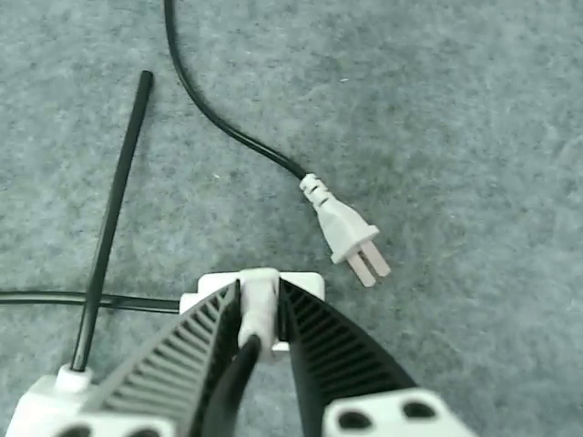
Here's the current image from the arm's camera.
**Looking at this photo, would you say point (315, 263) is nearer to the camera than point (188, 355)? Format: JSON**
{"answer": false}

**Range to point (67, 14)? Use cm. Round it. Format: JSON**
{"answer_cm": 19}

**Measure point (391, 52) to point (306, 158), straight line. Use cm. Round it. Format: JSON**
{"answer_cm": 7}

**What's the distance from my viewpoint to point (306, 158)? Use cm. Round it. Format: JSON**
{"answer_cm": 19}

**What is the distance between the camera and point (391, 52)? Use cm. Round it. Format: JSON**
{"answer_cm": 19}

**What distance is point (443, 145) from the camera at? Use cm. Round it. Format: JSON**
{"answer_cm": 19}

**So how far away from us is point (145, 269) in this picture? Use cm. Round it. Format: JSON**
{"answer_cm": 18}

